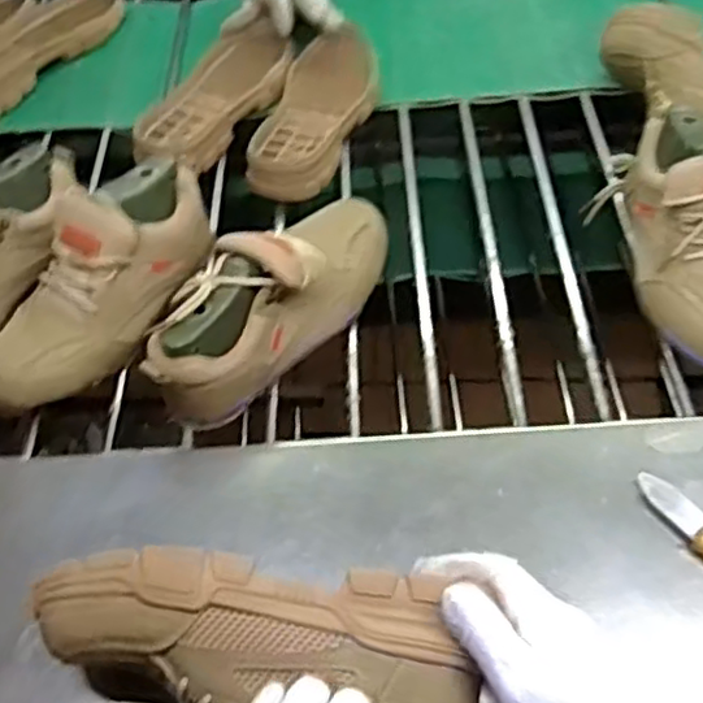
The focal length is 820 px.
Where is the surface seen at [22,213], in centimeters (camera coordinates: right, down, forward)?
(-29.7, -12.4, 73.5)

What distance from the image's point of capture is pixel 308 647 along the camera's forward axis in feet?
1.481

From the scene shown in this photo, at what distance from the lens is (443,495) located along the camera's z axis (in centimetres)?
60.4

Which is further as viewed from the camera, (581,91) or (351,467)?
(581,91)

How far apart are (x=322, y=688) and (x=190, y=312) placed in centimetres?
30.4

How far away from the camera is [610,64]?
92.0 centimetres

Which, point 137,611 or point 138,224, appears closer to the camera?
point 137,611

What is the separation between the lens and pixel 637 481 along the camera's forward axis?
1.959ft

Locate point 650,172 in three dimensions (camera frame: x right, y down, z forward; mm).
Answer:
(273, -164, 760)

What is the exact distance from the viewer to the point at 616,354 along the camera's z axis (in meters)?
1.134

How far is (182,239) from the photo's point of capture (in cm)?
76.4

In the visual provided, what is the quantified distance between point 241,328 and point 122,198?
16.6 cm

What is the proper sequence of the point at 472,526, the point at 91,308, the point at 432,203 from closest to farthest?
the point at 472,526 → the point at 91,308 → the point at 432,203

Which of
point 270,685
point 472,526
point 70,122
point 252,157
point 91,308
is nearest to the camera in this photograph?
point 270,685

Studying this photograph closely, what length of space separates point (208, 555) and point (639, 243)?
506 mm

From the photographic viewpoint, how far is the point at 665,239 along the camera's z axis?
2.364ft

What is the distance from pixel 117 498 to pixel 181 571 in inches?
6.94

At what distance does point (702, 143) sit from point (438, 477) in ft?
1.252

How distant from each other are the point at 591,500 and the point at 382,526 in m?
0.152

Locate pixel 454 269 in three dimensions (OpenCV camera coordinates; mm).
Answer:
(151, -120, 1217)

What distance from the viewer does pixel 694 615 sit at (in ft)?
1.779

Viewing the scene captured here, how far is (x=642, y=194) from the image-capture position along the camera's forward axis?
776 mm

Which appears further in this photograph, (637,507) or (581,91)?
(581,91)
